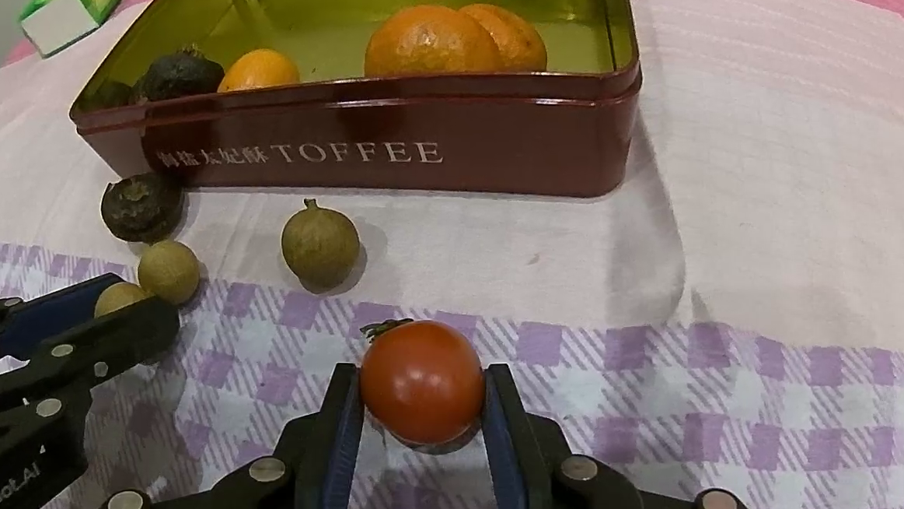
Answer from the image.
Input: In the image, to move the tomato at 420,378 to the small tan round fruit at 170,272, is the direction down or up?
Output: up
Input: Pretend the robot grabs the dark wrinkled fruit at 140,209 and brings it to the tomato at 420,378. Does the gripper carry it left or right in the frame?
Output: right
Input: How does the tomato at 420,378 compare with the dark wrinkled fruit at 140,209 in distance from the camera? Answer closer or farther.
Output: closer
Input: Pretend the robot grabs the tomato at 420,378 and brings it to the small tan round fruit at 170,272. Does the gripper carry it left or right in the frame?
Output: left
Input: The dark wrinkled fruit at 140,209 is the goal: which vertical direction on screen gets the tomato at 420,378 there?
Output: up
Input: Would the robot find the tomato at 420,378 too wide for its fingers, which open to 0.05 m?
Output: no
